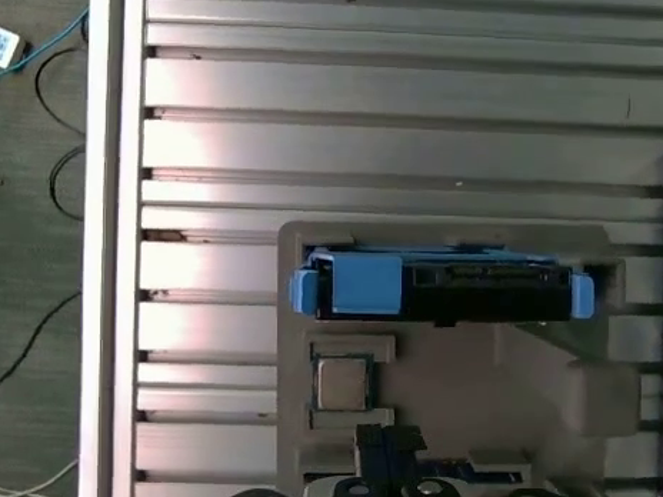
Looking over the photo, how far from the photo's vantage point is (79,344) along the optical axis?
1.218m

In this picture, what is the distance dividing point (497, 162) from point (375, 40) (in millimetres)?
115

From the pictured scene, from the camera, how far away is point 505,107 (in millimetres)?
371

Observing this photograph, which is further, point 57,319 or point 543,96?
point 57,319

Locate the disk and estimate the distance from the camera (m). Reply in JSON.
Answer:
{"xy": [446, 287], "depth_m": 0.219}

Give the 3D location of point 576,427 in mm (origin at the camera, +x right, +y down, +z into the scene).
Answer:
(102, 75, 234)

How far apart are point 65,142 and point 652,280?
1161mm

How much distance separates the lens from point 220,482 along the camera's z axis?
0.382 m

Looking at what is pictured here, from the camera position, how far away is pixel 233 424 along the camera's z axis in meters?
0.380

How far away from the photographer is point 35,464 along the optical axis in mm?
1232

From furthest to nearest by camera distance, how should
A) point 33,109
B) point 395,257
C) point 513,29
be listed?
point 33,109, point 513,29, point 395,257

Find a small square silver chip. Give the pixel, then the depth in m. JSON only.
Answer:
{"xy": [340, 383], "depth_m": 0.358}

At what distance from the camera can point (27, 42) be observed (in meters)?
1.198

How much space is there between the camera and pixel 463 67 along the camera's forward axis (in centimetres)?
37.1

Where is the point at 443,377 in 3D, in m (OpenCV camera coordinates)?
(0.073, 0.084, 0.371)

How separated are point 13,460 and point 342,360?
117.4 cm

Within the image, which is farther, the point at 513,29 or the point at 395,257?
the point at 513,29

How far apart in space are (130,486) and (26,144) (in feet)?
3.394

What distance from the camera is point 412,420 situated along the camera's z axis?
0.371m
